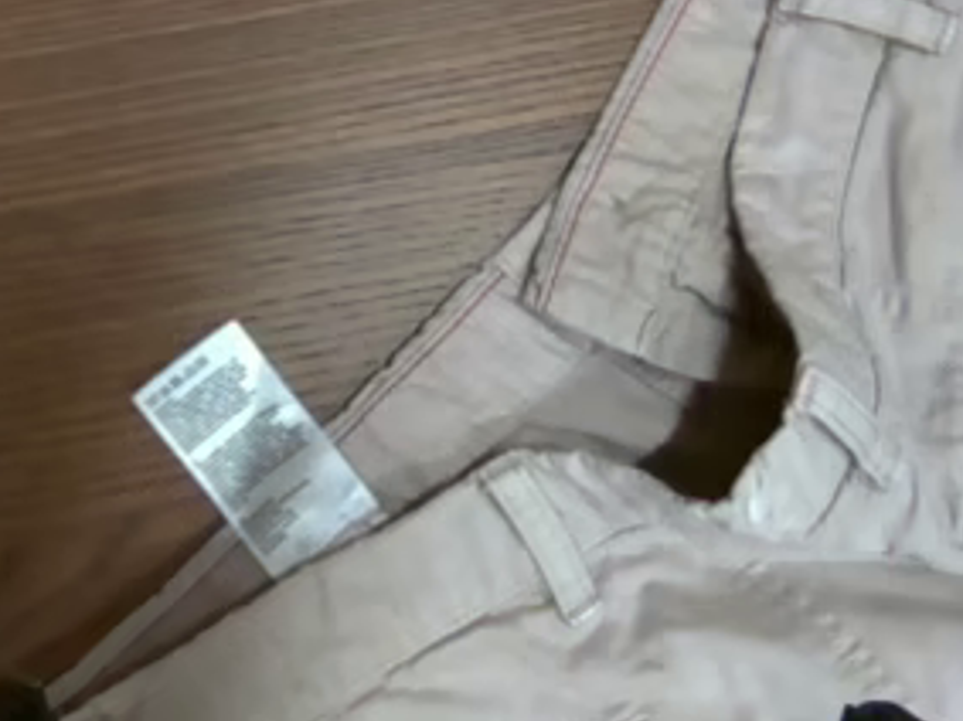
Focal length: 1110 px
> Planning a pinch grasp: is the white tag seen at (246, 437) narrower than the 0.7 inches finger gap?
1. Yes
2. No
2
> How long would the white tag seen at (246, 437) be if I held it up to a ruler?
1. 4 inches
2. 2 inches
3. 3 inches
3
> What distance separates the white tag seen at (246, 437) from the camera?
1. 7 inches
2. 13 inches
2
